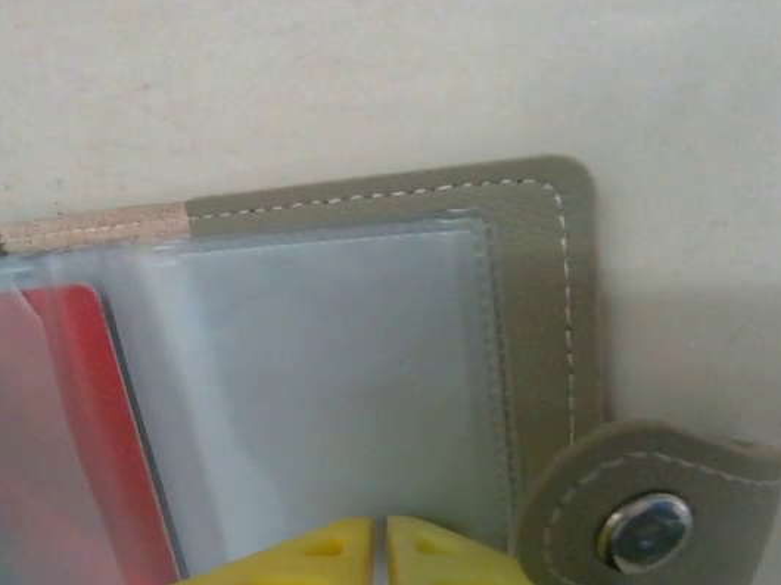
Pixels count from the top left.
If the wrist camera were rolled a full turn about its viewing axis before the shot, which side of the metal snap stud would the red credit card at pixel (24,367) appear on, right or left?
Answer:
left
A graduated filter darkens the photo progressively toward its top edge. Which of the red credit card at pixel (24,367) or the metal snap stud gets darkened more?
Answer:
the red credit card
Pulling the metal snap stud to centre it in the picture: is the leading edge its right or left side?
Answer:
left
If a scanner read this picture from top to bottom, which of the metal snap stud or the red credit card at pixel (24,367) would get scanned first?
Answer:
the red credit card
